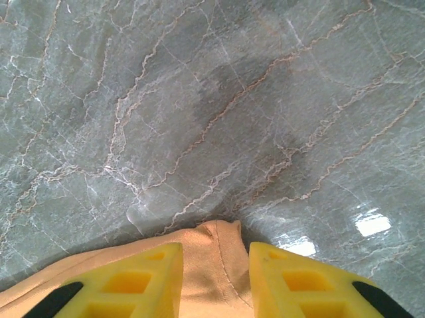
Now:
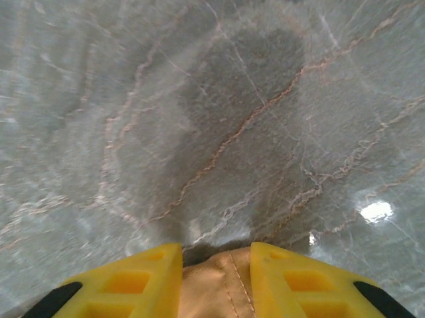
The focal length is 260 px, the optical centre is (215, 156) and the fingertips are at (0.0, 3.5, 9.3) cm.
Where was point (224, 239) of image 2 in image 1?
[211, 205]
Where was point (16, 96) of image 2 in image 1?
[43, 79]
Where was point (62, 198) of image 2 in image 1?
[75, 167]
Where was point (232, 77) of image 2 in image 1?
[219, 66]
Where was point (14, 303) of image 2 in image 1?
[25, 265]
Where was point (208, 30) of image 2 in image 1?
[201, 29]
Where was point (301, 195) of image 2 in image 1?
[274, 166]
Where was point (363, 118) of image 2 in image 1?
[323, 102]
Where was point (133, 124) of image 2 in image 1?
[138, 104]
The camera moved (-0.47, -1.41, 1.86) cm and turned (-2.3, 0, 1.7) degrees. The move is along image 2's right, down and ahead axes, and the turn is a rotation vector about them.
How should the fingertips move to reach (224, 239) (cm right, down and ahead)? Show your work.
Same point in image 1: (211, 205)
Lens distortion: small
With the camera's turn undone = (211, 205) rotated by (2.3, 0, -1.7) degrees = (212, 194)
Parallax in y = 194 − 239 = -45 px
Pixels from centre = 194 − 156 = 38 px
Depth = (focal length × move down − pixels from centre × move ahead) ÷ parallax = (260 × (-1.41) − 38 × 1.86) ÷ (-45) = (-366.6 − 70.68) ÷ (-45) = -437.28 ÷ (-45) = 9.7 cm
Right of the camera = (x − centre x) × depth ÷ focal length = (224 − 215) × 9.7 ÷ 260 = 0.3 cm
Down from the camera = (y − centre y) × depth ÷ focal length = (239 − 156) × 9.7 ÷ 260 = 3.1 cm
Offset = (right, down, depth) − fingertips = (0.3, 3.1, 9.7) − (0.0, 3.5, 9.3) = (0.3, -0.4, 0.4) cm
Between the fingers? maybe
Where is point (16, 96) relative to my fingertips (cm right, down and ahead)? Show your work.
Same point in image 1: (43, 79)
Lens distortion: small
With the camera's turn undone = (43, 79) rotated by (2.3, 0, -1.7) degrees = (38, 73)
Parallax in y = 73 − 96 = -23 px
Pixels from centre = 73 − 156 = -83 px
Depth = (focal length × move down − pixels from centre × move ahead) ÷ parallax = (260 × (-1.41) − (-83) × 1.86) ÷ (-23) = (-366.6 − (-154.38)) ÷ (-23) = -212.22 ÷ (-23) = 9.2 cm
Right of the camera = (x − centre x) × depth ÷ focal length = (16 − 215) × 9.2 ÷ 260 = -7.0 cm
Down from the camera = (y − centre y) × depth ÷ focal length = (96 − 156) × 9.2 ÷ 260 = -2.1 cm
Offset = (right, down, depth) − fingertips = (-7.0, -2.1, 9.2) − (0.0, 3.5, 9.3) = (-7.0, -5.6, -0.1) cm
Between the fingers? no
